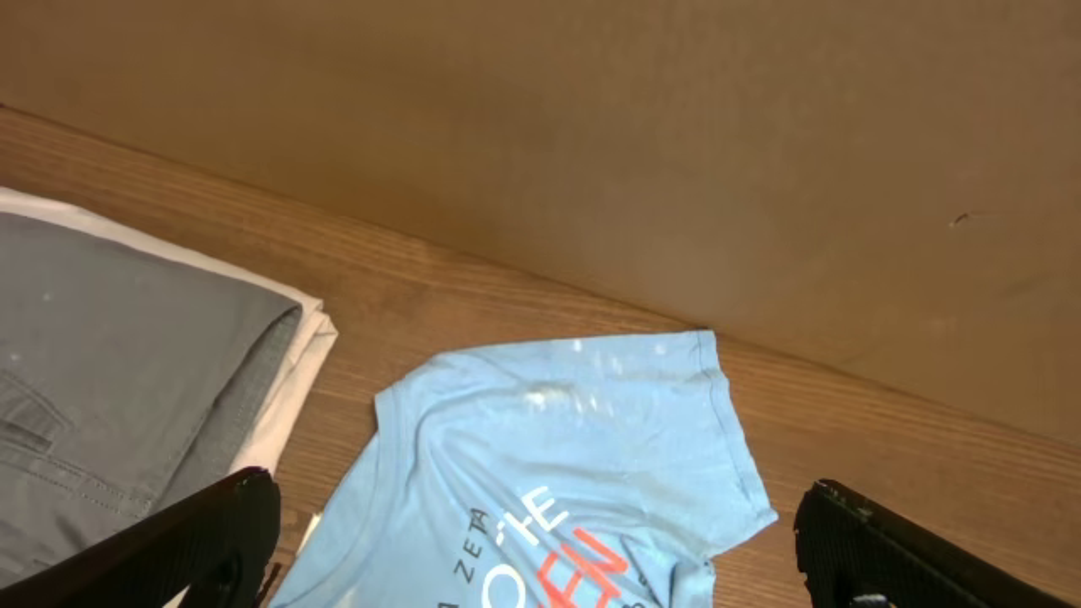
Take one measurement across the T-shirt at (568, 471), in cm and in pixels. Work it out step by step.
True size ≈ 35.1 cm
Opposite edges: (347, 477), (754, 467)
Size in the image = √((754 − 347)² + (477 − 467)²) = 407 px
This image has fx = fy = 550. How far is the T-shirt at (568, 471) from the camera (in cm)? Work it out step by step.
Distance from the camera = focal length × true size / size in the image = 550 × 35.1 / 407 = 47.4 cm
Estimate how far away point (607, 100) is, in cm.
32.7
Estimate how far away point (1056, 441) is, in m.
0.621
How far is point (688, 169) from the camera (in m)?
0.364
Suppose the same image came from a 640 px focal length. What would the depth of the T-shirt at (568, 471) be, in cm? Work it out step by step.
Distance from the camera = focal length × true size / size in the image = 640 × 35.1 / 407 = 55.2 cm
